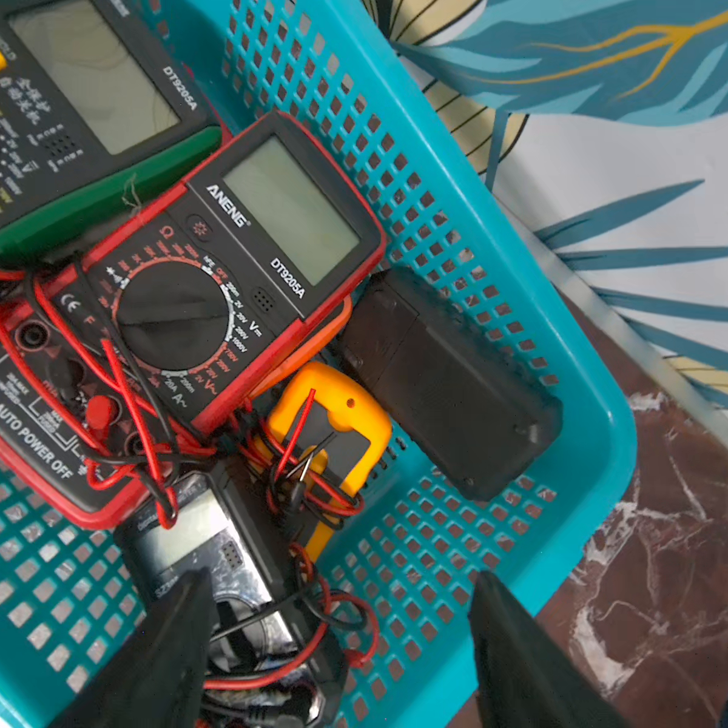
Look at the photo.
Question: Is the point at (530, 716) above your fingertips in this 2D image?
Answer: No.

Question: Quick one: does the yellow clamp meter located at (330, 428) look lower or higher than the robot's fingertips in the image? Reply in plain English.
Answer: In the image, the yellow clamp meter located at (330, 428) appears higher than the robot's fingertips.

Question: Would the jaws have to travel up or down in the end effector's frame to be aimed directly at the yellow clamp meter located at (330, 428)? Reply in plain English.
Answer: In gripper coordinates, pointing straight at the yellow clamp meter located at (330, 428) requires the gripper to move down.

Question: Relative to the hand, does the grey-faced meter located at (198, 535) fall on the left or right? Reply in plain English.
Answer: Left, that's it.

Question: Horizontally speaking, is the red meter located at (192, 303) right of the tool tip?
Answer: no

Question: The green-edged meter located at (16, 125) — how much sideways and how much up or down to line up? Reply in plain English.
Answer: That's 0.123 meters to the left and 0.092 meters up.

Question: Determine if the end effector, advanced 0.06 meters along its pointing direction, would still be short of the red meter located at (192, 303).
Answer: yes

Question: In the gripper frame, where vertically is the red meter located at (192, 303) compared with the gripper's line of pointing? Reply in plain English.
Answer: 0.030 meters up.

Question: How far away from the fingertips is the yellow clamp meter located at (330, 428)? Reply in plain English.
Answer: About 0.132 meters.

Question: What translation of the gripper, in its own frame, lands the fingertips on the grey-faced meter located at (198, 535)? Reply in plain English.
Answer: Using the gripper's own axes, the move from the fingertips to the grey-faced meter located at (198, 535) is 0.064 meters to the left, 0.063 meters down and 0.071 meters forward.

